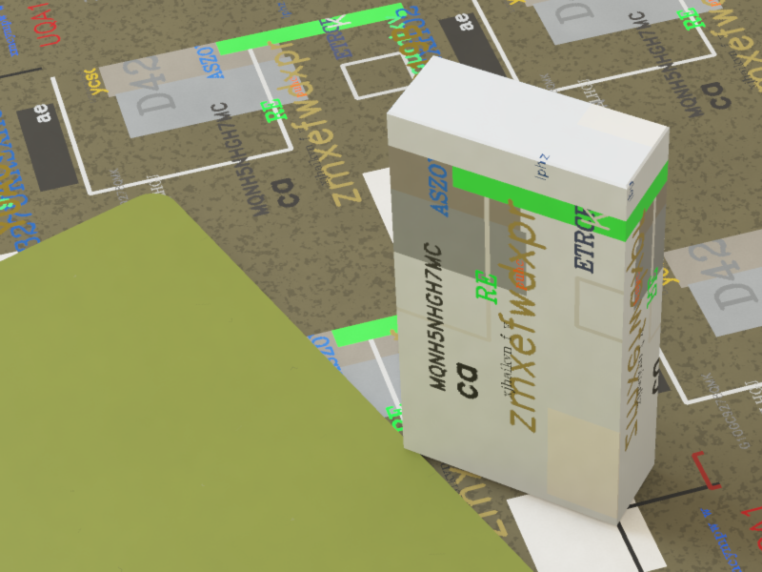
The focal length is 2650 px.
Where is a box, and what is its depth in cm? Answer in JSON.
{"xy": [528, 284], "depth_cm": 96.1}
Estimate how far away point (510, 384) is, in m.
1.002
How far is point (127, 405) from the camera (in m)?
1.084
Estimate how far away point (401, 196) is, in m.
0.963
